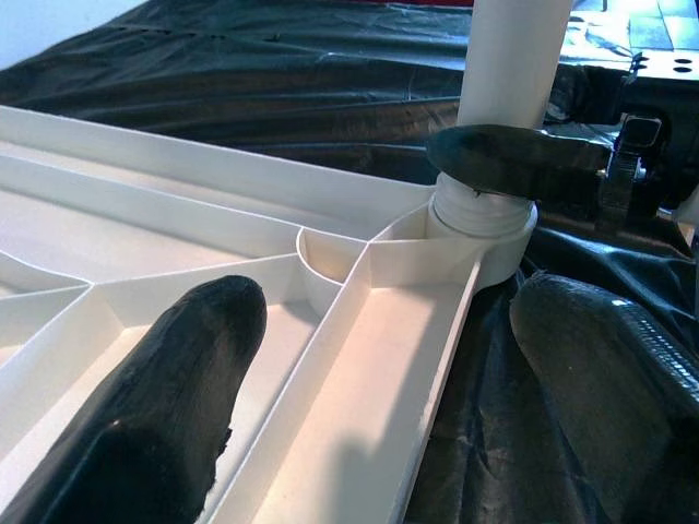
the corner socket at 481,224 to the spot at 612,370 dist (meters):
0.14
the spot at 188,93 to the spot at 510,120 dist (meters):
0.38
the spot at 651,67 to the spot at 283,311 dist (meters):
0.18
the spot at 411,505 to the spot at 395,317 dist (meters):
0.08
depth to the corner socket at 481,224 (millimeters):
203
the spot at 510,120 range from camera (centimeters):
18
